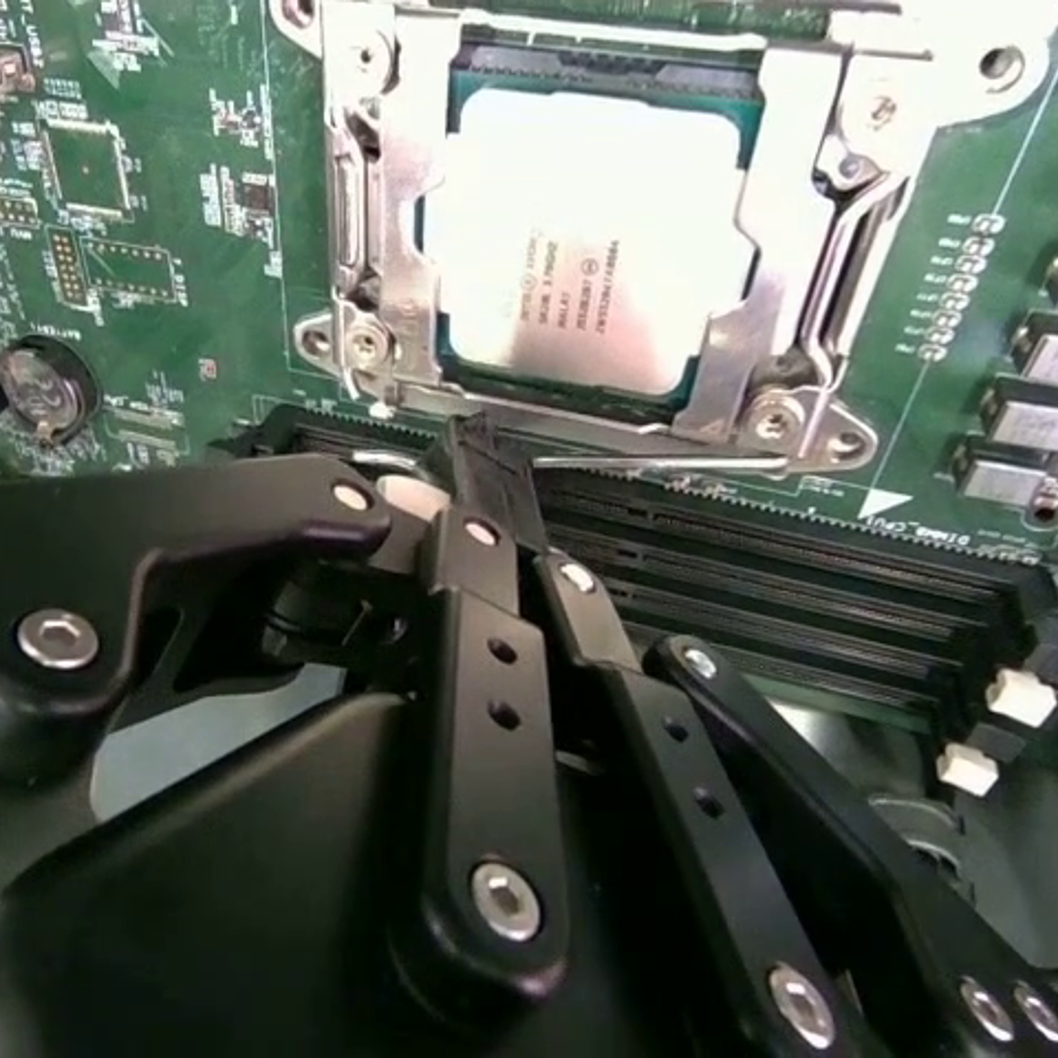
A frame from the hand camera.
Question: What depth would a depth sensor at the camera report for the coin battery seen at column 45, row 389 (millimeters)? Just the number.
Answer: 190

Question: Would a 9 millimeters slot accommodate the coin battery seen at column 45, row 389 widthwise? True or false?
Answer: False.

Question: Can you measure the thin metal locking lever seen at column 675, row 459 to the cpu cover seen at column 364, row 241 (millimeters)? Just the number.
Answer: 64

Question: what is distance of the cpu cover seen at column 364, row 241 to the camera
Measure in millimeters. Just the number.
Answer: 143

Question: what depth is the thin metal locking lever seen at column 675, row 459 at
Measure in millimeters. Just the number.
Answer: 150

